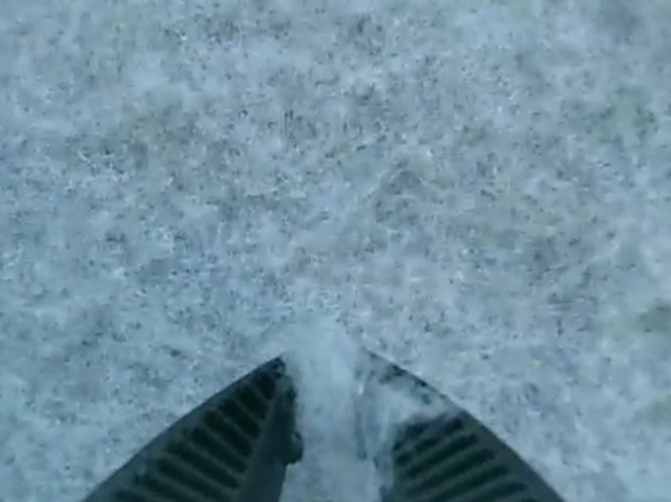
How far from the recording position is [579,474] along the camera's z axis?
0.415ft

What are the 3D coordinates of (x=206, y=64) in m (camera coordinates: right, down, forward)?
(-0.025, -0.037, 0.139)

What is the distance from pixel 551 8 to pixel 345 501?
3.94 inches

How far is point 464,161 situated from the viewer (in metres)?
0.13

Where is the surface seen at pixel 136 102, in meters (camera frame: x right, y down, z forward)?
(-0.039, -0.029, 0.139)

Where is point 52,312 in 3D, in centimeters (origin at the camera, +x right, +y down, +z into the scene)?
(-5.5, 1.2, 13.6)

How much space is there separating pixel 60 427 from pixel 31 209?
43 millimetres

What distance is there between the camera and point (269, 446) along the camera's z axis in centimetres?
10.9

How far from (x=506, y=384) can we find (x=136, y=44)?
3.82 inches

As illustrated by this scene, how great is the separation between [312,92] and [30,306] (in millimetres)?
69

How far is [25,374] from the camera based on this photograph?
0.443 ft

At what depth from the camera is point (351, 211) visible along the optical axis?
0.13m

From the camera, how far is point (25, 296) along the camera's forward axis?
137 millimetres

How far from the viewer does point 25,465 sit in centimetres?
13.3

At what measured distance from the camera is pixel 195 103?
0.14 meters

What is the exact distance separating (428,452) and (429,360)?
30 millimetres

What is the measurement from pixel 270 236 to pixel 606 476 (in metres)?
0.07

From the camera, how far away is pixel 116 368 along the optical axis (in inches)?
5.28
